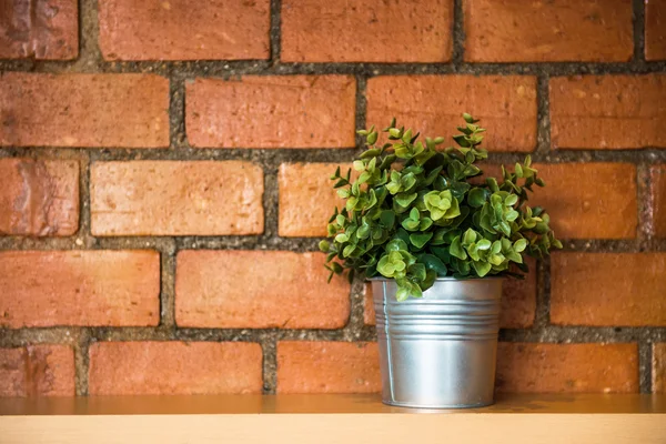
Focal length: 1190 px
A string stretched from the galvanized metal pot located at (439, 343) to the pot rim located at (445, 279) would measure 0.2 feet.
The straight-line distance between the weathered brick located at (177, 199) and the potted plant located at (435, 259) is 1.0 feet.
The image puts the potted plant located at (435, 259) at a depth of 3.5 feet.
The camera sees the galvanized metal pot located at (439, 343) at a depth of 3.5 feet.
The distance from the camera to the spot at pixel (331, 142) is 4.0 feet.
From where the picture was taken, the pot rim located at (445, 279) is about 3.5 feet away.
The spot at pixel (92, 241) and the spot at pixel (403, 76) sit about 1.2 feet from each other.
